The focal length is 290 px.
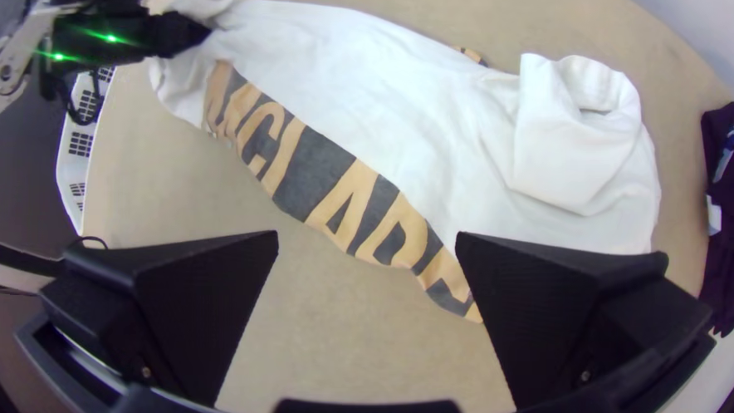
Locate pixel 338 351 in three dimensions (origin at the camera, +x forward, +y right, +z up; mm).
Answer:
(265, -29, -149)

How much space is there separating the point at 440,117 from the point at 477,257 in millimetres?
140

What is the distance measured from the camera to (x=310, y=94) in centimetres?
23.3

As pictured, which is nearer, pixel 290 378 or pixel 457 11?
pixel 457 11

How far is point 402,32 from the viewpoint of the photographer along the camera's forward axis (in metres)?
0.213

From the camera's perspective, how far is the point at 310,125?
0.231m

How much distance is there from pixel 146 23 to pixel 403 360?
1.308ft

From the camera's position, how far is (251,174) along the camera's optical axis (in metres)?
0.277

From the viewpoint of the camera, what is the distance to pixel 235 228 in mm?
286

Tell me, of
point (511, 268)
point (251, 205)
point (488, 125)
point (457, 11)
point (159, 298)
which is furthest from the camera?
point (251, 205)

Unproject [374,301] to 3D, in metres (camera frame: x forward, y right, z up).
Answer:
(0.252, 0.006, -0.087)

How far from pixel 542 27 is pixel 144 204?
1.816 feet

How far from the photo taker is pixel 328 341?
266 mm

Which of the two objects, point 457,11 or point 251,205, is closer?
point 457,11

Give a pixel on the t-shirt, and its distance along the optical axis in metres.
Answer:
(369,85), 0.219 metres

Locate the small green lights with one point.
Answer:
(111, 39)

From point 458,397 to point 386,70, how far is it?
324 mm

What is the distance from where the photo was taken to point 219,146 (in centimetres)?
28.7

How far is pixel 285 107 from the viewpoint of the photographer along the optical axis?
23.9 cm
